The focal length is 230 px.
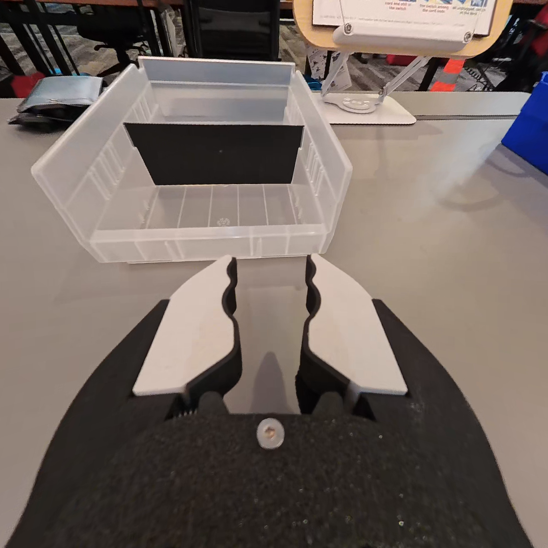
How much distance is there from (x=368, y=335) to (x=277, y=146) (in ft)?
0.870

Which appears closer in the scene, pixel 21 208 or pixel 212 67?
pixel 21 208

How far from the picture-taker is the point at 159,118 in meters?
0.340

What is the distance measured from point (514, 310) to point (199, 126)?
0.371 metres

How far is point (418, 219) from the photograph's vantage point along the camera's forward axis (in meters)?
0.295

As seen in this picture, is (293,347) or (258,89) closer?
(293,347)

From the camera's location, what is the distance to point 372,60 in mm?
3516

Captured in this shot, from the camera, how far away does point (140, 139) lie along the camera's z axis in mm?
257

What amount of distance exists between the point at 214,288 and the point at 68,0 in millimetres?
2466

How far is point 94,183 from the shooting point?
0.636 ft

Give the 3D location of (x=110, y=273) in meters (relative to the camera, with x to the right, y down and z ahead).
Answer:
(-0.159, 0.000, 0.224)

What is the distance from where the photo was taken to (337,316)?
0.084 m

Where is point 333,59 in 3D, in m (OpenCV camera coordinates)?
(0.487, -1.759, 1.883)

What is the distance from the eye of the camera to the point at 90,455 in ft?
0.161

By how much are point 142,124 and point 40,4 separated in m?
2.687

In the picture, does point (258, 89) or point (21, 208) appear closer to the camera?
point (21, 208)

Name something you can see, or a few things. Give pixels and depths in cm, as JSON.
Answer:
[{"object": "black divider", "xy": [213, 154], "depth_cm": 27.8}, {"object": "grey table", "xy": [415, 237], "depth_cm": 27.5}]

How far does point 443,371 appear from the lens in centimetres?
6.5
